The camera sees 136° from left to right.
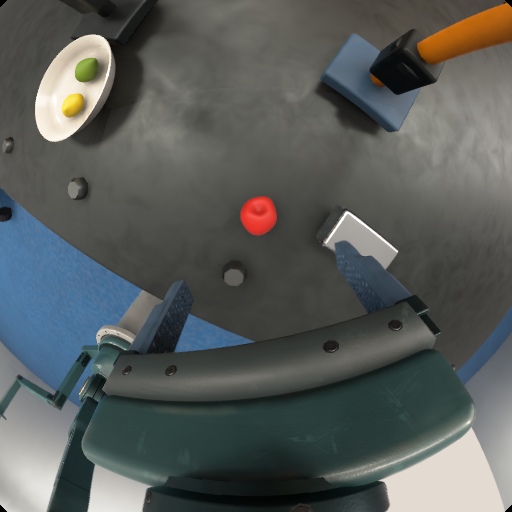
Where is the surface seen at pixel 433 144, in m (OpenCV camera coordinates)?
(0.315, -0.198, 0.253)

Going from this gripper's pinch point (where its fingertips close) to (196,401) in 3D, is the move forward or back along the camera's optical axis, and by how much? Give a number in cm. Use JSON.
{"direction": "back", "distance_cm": 10.3}

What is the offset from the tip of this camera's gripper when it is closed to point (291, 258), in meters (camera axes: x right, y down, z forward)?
(0.055, -0.009, 0.193)

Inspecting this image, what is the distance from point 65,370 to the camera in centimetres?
222.2

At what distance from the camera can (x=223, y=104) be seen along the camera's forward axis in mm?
248

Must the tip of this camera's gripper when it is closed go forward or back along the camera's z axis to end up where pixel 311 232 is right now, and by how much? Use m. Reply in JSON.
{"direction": "forward", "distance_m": 0.175}

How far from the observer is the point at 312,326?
40.8 cm

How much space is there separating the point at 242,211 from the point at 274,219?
44 mm

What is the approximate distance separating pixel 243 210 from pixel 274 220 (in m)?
0.043

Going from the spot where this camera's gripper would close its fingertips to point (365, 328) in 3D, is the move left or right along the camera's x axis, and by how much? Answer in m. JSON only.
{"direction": "right", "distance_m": 0.029}

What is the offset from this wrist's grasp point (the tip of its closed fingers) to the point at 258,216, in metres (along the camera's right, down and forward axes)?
(0.000, -0.063, 0.119)

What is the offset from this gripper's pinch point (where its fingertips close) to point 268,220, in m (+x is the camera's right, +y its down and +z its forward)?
(0.013, -0.059, 0.124)

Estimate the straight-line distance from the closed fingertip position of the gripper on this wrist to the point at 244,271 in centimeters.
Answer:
18.7

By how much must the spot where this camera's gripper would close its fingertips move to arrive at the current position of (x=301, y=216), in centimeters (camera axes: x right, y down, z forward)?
(6.6, -7.2, 16.5)

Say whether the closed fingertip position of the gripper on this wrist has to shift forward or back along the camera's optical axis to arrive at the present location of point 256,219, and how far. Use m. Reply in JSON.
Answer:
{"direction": "forward", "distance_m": 0.119}

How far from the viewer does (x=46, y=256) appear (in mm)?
1352

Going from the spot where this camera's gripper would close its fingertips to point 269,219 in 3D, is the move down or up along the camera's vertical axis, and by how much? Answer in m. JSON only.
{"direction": "up", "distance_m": 0.060}

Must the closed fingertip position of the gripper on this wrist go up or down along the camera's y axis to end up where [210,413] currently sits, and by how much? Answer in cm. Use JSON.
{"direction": "down", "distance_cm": 2.6}

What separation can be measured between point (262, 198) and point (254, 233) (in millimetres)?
49

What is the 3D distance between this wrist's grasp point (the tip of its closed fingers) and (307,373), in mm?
106
